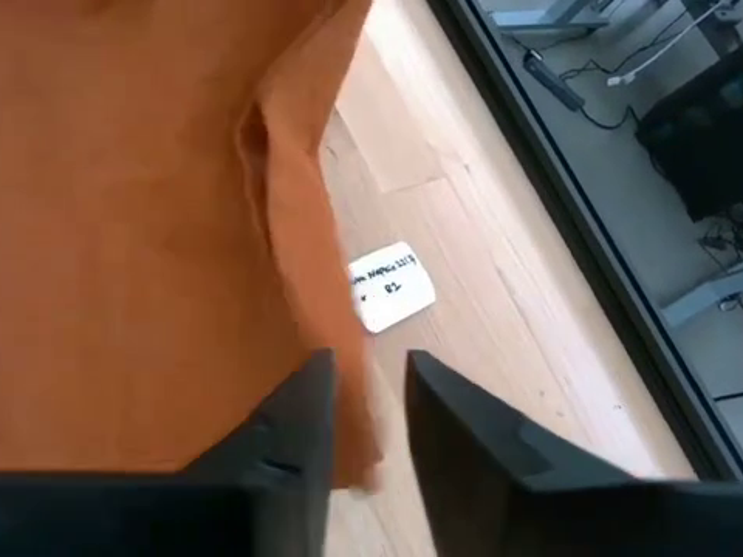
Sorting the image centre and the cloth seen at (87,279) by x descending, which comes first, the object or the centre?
The centre.
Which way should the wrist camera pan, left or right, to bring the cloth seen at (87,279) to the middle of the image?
Left.
